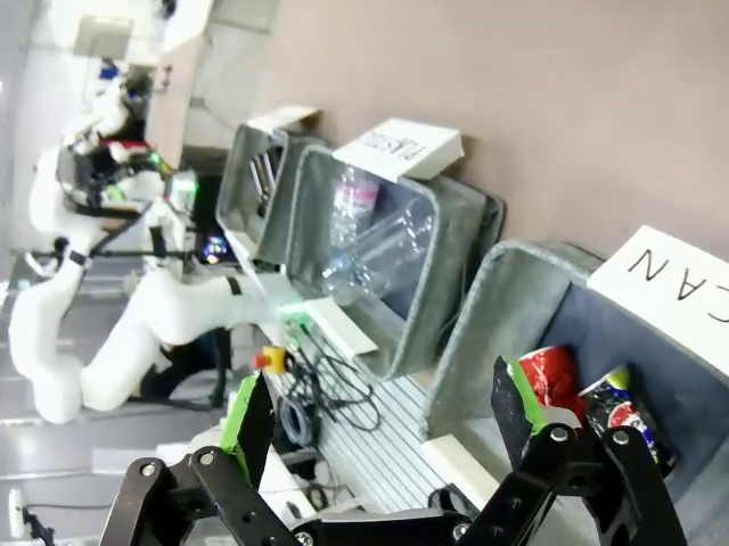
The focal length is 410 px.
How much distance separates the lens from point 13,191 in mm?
3851

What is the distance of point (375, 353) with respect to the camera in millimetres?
511

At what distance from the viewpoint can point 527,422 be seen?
11.1 centimetres

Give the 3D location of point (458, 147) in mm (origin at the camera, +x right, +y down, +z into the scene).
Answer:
(104, -147, 436)

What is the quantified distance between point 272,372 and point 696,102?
1055 mm

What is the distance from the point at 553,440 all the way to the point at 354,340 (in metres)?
0.428

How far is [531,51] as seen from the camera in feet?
1.232

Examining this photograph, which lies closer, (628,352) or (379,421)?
(628,352)

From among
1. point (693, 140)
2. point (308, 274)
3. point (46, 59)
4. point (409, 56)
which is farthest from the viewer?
point (46, 59)

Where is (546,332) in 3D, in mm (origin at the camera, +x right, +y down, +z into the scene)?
(179, 51, 381)

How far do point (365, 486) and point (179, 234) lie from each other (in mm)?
1387

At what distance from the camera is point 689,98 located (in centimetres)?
25.2

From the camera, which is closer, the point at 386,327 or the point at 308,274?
the point at 386,327

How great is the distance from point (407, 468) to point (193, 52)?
1.734 meters

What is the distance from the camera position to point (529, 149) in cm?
39.5

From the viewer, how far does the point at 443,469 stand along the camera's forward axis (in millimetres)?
365

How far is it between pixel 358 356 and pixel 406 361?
0.079 meters

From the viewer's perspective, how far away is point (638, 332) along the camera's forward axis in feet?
1.007

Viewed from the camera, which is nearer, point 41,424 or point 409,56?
point 409,56

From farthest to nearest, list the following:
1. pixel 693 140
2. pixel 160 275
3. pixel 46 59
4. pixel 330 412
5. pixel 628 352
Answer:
1. pixel 46 59
2. pixel 330 412
3. pixel 160 275
4. pixel 628 352
5. pixel 693 140

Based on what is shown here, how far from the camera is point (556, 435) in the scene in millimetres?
100

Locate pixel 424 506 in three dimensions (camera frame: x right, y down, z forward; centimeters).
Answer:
(11.9, 44.9, 73.7)

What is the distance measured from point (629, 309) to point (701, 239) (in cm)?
12.2
